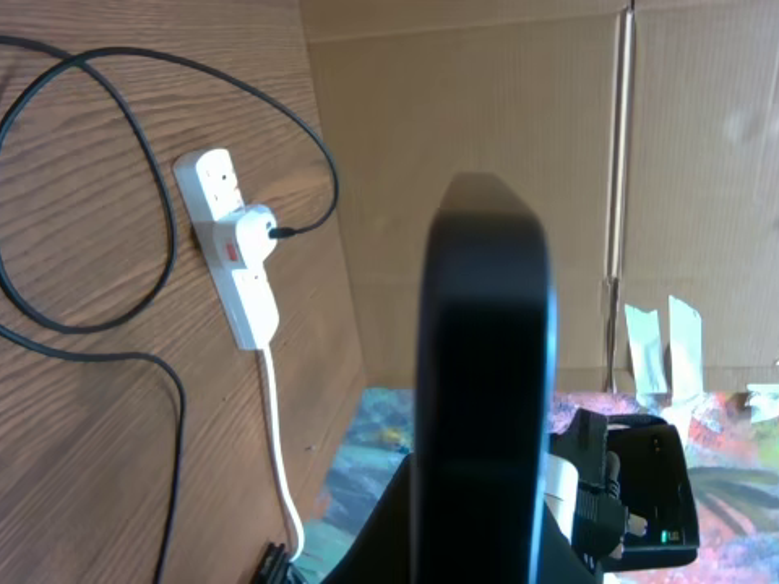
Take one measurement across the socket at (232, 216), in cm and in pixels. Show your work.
True size ≈ 20.0 cm
Edges: (208, 149), (274, 332)
Apparent size = √((274 − 208)² + (332 − 149)²) = 195 px
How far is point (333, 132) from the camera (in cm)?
78.8
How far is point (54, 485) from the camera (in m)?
0.33
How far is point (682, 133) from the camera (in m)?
0.72
